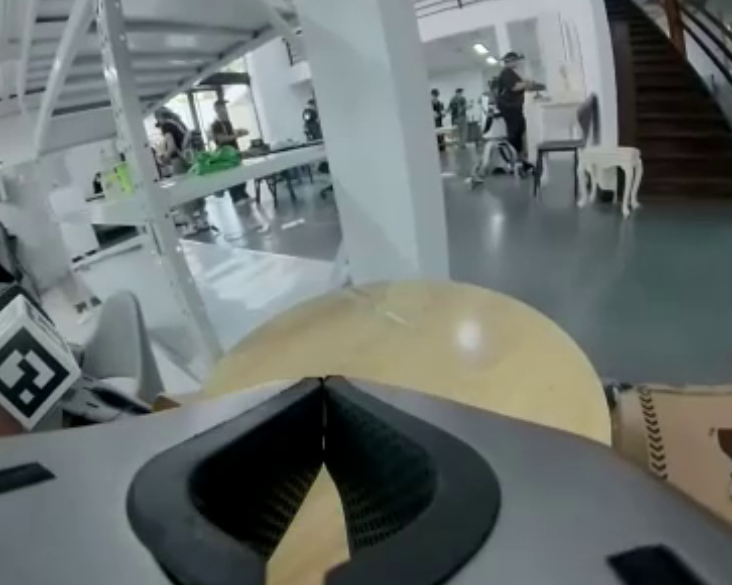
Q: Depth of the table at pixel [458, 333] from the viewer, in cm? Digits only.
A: 51.0
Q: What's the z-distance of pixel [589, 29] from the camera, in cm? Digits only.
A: 142.7
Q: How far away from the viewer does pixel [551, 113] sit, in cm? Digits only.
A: 222.5
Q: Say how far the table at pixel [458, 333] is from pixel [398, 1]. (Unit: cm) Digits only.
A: 74.3
